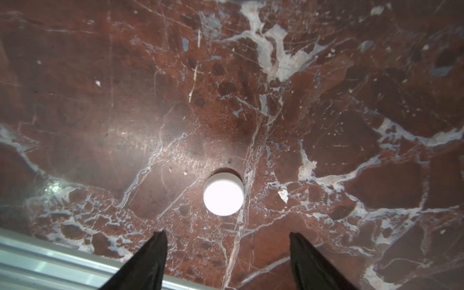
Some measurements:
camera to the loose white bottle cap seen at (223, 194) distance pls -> That's 15cm.
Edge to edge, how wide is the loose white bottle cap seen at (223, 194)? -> That'd be about 4cm.
